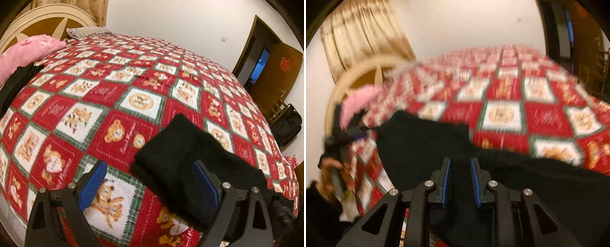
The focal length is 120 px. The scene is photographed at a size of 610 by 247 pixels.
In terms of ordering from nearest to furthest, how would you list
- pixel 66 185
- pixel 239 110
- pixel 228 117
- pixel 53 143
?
pixel 66 185 → pixel 53 143 → pixel 228 117 → pixel 239 110

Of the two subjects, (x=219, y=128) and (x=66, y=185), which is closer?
(x=66, y=185)

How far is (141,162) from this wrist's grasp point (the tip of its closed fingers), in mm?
9

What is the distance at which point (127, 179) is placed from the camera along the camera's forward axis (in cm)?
13.5

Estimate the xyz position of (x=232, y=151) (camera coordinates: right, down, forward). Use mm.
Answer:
(186, 48, 206)

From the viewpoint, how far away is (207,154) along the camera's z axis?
159 millimetres

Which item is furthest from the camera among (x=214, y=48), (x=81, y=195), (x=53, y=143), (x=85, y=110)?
(x=214, y=48)

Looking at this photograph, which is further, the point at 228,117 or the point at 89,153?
the point at 228,117

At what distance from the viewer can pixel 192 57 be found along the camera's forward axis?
0.743m

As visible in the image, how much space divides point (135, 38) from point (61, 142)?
3.832 feet

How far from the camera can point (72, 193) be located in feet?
0.199

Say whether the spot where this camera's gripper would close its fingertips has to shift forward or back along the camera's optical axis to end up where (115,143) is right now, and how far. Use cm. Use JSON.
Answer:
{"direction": "forward", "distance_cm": 3.1}

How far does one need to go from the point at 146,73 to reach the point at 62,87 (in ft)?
0.831

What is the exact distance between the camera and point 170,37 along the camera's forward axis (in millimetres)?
1499

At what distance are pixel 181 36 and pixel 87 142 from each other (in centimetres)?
216.6

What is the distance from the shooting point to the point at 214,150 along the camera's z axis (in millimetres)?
162

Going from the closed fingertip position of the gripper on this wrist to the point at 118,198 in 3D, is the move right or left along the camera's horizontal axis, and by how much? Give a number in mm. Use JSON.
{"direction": "left", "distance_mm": 36}

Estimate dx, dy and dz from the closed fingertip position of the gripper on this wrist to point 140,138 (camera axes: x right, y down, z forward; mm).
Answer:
(-13, -21, 46)

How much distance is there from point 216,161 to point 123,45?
0.758 meters

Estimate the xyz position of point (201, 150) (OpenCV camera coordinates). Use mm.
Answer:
(79, 31, 160)

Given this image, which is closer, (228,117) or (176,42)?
(228,117)

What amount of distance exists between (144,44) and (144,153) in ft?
2.857

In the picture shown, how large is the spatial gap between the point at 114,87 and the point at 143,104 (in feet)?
0.292

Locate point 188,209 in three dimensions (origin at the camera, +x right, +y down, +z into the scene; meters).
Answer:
(0.047, 0.093, 0.108)

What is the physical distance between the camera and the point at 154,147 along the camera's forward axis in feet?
0.464

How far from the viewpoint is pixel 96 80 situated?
0.271m

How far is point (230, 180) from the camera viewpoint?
5.49 inches
